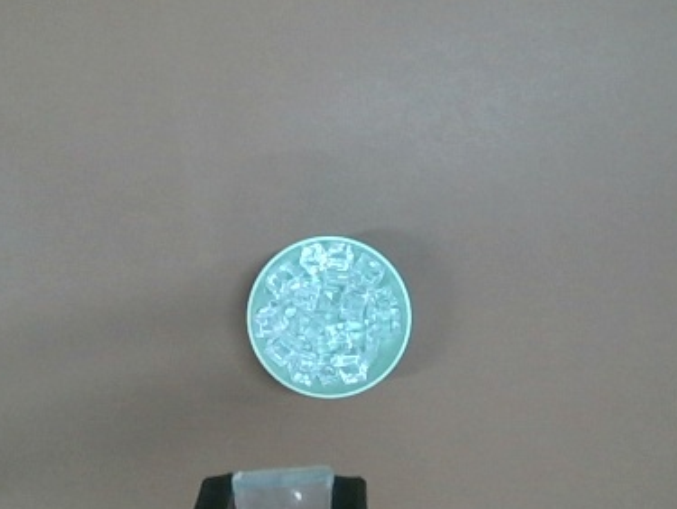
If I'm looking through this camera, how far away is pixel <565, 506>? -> 63.8 centimeters
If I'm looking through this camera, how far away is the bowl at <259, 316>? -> 58.0 centimeters
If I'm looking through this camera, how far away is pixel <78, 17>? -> 59.9 centimeters
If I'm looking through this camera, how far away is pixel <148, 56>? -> 60.2 centimeters
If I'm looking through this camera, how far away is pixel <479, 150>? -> 60.8 centimeters
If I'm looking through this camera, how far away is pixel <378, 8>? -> 59.7 centimeters
